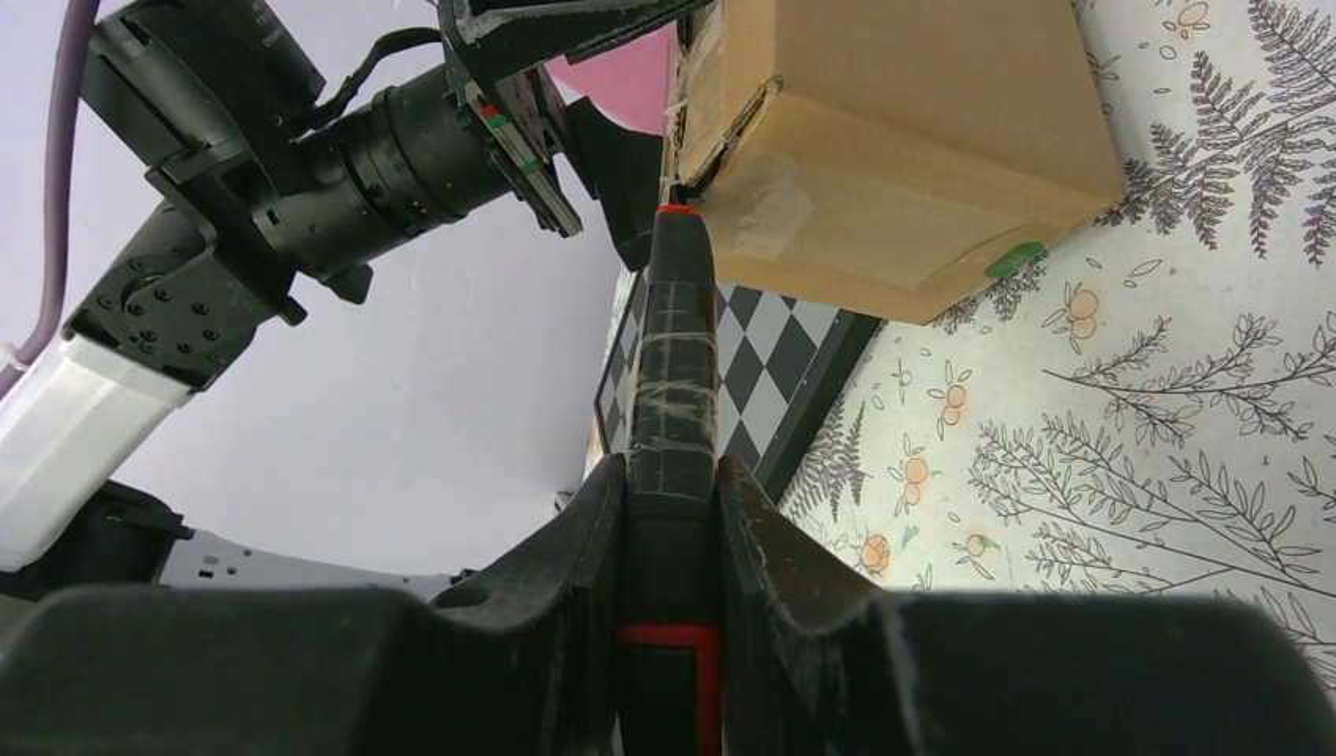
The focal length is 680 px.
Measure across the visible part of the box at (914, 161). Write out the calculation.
True size ≈ 14.2 cm
Endpoints: (667, 161), (1117, 161)
Apparent size = 1117 − 667 = 450 px
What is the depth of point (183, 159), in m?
0.26
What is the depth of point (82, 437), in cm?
33.0
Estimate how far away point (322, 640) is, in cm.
3.3
